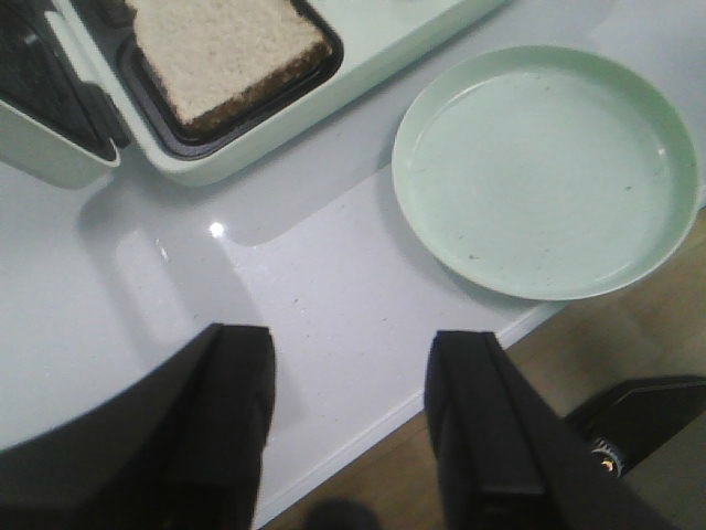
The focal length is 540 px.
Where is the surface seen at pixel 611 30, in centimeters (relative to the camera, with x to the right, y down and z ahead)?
(18.9, -15.4, 40.0)

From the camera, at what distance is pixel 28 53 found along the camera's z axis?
0.32m

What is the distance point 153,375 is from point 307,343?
0.26 metres

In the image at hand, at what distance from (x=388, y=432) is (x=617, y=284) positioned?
0.16 meters

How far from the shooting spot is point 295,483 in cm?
31.5

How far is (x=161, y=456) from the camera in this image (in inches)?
3.00

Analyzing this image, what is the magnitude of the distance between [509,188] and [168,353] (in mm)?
248

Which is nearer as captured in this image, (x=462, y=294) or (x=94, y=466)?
(x=94, y=466)

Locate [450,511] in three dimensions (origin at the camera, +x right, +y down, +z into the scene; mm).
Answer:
(16, 44, 89)

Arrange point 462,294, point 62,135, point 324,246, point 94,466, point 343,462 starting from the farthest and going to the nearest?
point 324,246
point 462,294
point 343,462
point 62,135
point 94,466

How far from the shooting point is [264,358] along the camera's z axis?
0.10 m

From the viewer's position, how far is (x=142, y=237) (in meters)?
0.39

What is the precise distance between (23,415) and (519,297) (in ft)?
1.07

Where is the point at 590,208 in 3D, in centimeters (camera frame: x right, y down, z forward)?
(15.0, -2.1, 34.4)

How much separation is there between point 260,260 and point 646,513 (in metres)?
0.32

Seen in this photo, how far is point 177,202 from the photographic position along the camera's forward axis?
39.6cm

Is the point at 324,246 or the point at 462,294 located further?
the point at 324,246

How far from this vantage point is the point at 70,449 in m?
0.07

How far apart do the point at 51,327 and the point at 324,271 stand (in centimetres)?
19.2

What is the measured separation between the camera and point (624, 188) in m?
0.35

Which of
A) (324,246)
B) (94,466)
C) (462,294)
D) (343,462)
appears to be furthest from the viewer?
(324,246)

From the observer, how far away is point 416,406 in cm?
32.0
